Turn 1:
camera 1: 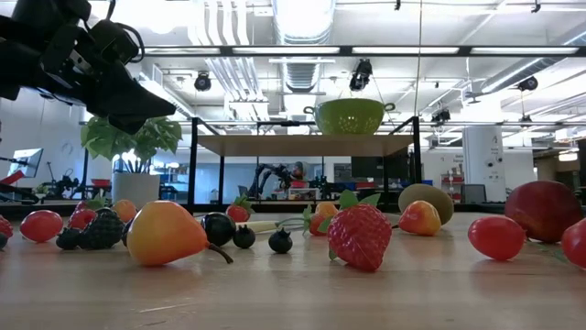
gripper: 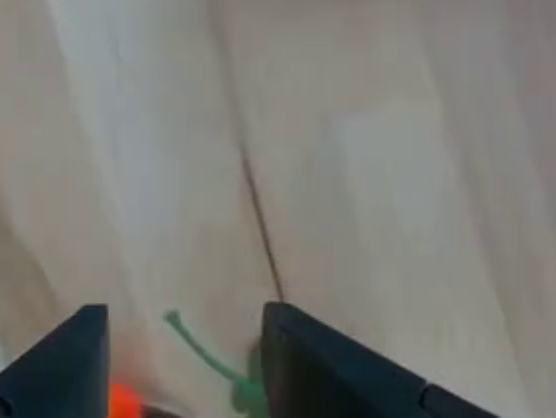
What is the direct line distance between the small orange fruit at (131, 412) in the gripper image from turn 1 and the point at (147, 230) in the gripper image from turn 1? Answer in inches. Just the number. 2.0
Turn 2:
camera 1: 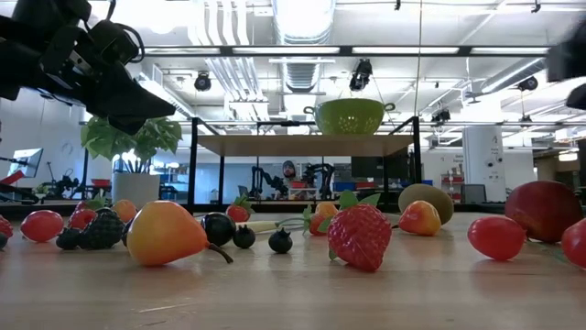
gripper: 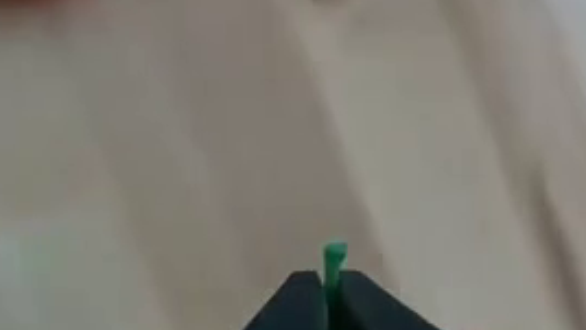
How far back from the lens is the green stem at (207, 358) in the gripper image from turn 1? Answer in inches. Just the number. 7.0
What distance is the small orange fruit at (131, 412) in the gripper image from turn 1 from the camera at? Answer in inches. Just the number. 6.7
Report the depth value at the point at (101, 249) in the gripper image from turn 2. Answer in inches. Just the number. 5.1
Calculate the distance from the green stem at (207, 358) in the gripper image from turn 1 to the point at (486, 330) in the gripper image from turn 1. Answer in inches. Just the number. 2.8
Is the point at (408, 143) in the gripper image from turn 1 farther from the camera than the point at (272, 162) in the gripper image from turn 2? yep
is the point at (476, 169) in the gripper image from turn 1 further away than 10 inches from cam nope
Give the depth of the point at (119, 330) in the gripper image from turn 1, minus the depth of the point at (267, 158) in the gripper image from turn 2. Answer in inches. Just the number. 1.6
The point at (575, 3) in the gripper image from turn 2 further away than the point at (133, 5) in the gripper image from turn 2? yep
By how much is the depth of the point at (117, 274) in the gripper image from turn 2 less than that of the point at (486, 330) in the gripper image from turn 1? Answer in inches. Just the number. 1.8
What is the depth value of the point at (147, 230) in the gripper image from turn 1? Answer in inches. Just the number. 7.0
